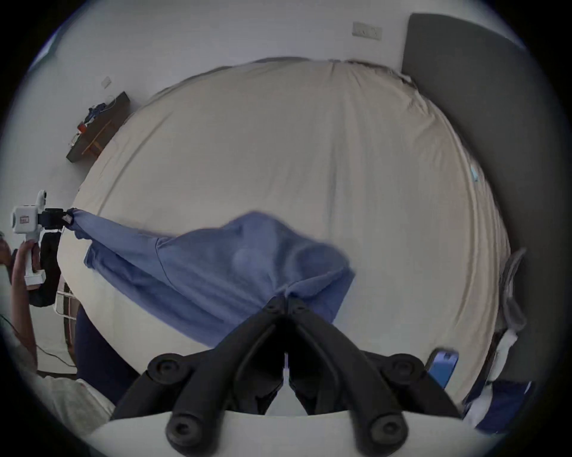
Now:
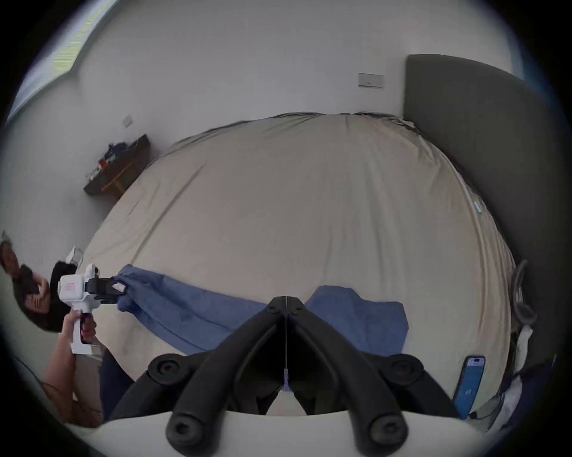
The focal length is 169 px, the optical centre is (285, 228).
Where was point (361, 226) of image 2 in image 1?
[317, 162]
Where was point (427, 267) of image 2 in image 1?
[397, 221]
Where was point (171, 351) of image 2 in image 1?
[118, 295]
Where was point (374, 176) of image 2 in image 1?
[347, 114]
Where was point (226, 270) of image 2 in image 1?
[166, 210]
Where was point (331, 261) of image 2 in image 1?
[269, 198]
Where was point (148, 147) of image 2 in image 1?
[127, 104]
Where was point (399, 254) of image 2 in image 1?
[359, 198]
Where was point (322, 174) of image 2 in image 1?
[286, 110]
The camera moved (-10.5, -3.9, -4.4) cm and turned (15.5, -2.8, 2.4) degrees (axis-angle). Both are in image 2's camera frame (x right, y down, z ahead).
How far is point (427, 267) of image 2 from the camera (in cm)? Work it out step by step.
In image 1: (397, 221)
Lens distortion: too large to triangulate
Estimated depth ≈ 27.4 cm
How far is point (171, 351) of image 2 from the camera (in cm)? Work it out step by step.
In image 1: (118, 295)
Lens distortion: too large to triangulate
Estimated depth ≈ 23.6 cm
